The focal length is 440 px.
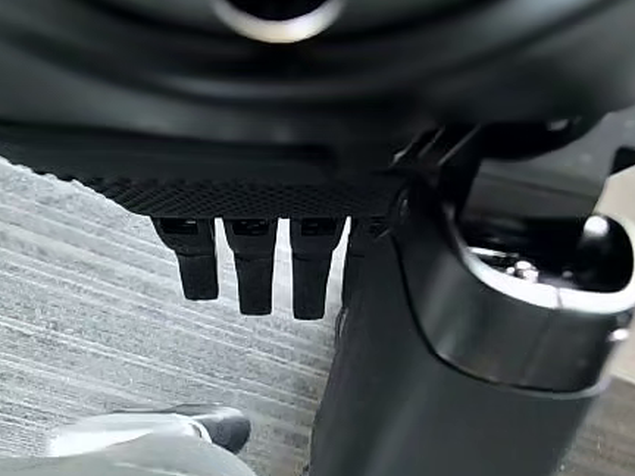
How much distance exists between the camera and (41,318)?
0.524 metres

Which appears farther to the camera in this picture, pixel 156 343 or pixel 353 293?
pixel 156 343

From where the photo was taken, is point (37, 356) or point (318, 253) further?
point (37, 356)

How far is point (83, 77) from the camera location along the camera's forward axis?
0.167 ft

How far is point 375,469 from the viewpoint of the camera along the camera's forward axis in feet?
0.236

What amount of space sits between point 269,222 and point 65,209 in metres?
0.525

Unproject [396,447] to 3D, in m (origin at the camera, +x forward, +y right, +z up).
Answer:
(0.069, 0.013, -0.034)

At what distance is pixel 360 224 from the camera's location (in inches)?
3.94

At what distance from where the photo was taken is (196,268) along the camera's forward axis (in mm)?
150

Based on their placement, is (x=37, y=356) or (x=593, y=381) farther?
(x=37, y=356)

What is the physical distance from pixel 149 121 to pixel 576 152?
0.054 metres

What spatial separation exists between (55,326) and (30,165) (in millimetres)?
556

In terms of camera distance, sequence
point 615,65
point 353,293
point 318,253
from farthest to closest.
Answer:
1. point 318,253
2. point 353,293
3. point 615,65

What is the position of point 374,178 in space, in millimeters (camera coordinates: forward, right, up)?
(78, 9, 10)

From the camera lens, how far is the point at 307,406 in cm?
59.1

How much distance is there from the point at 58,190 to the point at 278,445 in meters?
0.437

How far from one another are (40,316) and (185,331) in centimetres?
17.6

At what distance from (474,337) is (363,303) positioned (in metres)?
0.019

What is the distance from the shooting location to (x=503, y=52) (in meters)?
0.051

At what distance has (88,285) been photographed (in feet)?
1.786

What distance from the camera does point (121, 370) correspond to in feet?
1.751

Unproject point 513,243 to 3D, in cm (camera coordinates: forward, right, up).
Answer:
(6.7, 2.8, -0.1)

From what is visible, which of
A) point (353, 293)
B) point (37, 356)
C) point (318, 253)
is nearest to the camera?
point (353, 293)
